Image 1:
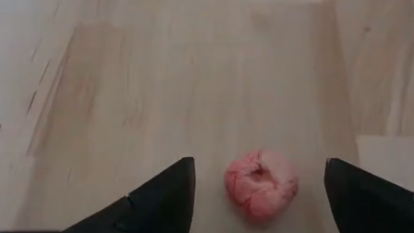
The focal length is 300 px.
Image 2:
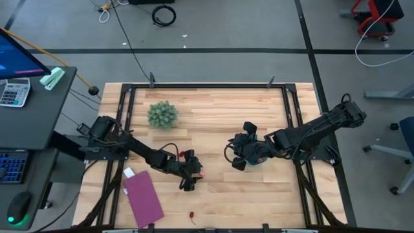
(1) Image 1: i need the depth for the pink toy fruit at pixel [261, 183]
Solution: approximately 0.104m
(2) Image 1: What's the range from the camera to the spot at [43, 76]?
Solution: approximately 0.154m
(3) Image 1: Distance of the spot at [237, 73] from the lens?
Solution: approximately 0.147m
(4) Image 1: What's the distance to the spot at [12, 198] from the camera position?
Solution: approximately 0.127m
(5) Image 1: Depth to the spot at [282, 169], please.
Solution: approximately 0.106m
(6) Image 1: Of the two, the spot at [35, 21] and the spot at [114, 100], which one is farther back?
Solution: the spot at [35, 21]
